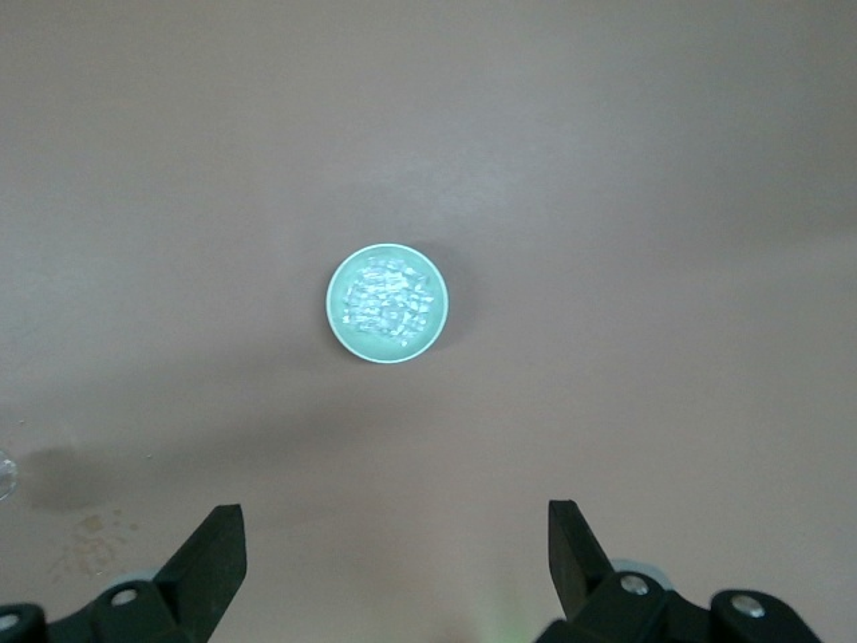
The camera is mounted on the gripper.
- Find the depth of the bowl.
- 0.598 m
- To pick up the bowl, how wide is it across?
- 0.135 m
